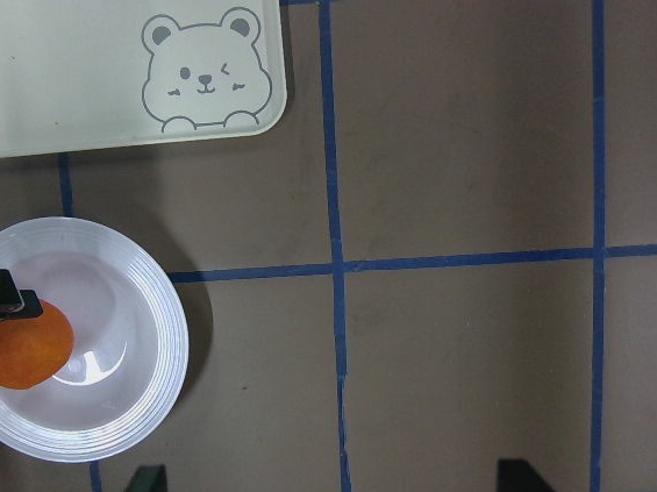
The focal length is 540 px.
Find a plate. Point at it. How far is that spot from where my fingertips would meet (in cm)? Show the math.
Where the fingertips would meet: pixel (328, 473), depth ≈ 16.0 cm
Plate: pixel (116, 389), depth ≈ 51.0 cm
Forward = object depth - fingertip depth = 51.0 - 16.0 = 35.0 cm
Right of the fingertips ≈ -17.3 cm
Down from the fingertips ≈ 4.6 cm
Straight-line distance = √(forward² + right² + down²) = √(35.0² + (-17.3)² + 4.6²) = 39.3 cm
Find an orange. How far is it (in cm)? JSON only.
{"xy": [19, 354], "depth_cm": 44.1}
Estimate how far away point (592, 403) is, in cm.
51.1
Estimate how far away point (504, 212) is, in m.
0.488
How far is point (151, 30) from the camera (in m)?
0.472
